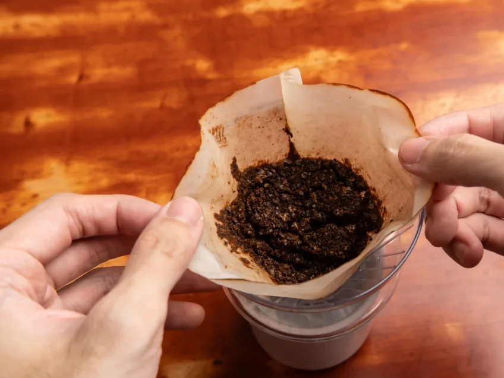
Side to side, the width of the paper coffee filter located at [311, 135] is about 10.3 cm.
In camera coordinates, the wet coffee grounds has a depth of 26.5 cm.
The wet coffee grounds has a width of 7.5 cm.
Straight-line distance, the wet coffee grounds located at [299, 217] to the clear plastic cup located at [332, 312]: 4.6 cm.
